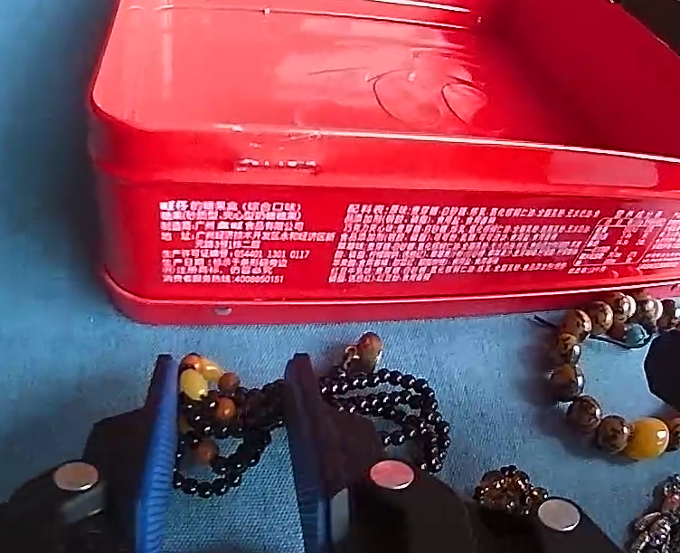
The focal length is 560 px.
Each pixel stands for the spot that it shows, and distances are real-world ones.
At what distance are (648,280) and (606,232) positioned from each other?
0.047 m

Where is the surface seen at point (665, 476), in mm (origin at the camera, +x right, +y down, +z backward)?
(109, 66, -151)

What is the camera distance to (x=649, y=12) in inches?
66.87

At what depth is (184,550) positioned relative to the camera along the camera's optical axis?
0.114 meters

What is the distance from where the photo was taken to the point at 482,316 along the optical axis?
180 millimetres

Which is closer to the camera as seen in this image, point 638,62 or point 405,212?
point 405,212

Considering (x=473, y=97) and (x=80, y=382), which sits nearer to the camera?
(x=80, y=382)

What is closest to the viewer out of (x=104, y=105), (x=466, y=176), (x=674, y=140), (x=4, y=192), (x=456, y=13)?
(x=104, y=105)

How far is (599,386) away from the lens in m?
0.170

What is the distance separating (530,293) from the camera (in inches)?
6.88

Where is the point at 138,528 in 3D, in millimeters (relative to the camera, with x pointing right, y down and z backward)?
(-24, 33, -63)

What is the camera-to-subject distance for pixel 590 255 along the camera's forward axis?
167 millimetres

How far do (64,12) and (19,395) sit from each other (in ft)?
0.798

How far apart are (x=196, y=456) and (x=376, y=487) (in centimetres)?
6.3

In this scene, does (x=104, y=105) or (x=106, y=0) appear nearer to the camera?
(x=104, y=105)

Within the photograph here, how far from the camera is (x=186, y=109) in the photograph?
22.1cm

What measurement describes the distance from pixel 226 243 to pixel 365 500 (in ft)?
0.248

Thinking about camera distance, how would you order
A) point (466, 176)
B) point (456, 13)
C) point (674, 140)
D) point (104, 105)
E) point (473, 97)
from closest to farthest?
point (104, 105) < point (466, 176) < point (674, 140) < point (473, 97) < point (456, 13)

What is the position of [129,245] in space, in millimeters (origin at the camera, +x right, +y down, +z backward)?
(-51, -7, -128)

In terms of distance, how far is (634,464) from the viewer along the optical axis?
0.153 metres

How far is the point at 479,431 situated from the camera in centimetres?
15.2

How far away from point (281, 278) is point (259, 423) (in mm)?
39

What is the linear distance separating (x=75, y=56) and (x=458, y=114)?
19.2 centimetres
